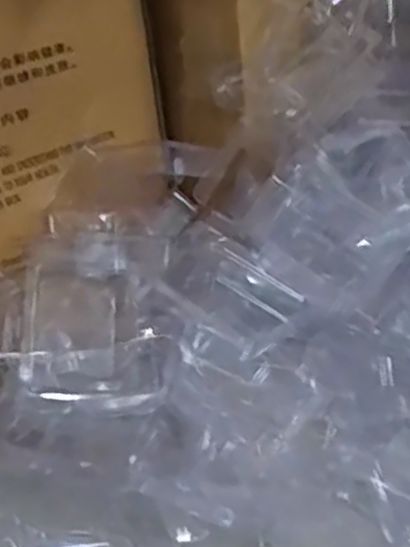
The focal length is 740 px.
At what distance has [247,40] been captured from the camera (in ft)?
1.73

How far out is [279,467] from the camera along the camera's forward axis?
0.43 metres

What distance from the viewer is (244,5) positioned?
515 mm

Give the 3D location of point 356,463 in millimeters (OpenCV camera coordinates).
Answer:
(88, 110, 421)

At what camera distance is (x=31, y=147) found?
53.2 cm

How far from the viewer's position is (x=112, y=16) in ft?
1.74

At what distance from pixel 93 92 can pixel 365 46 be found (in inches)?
7.61

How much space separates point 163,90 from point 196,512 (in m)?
0.32

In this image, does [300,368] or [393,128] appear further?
[393,128]

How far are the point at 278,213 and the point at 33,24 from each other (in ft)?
0.67

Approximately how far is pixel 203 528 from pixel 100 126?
29.7cm

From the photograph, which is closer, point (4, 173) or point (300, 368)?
point (300, 368)

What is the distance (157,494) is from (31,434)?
0.09 meters

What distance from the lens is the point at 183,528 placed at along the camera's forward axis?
42.4cm

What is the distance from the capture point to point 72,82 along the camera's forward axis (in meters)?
0.53

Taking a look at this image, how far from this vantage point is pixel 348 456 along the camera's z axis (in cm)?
42.2

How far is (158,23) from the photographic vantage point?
1.806 ft

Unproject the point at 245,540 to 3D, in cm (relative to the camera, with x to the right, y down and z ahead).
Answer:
(2.4, 15.5, 41.8)

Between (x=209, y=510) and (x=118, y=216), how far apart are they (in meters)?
0.23

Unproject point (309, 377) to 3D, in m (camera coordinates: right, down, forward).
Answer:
(0.063, 0.063, 0.440)
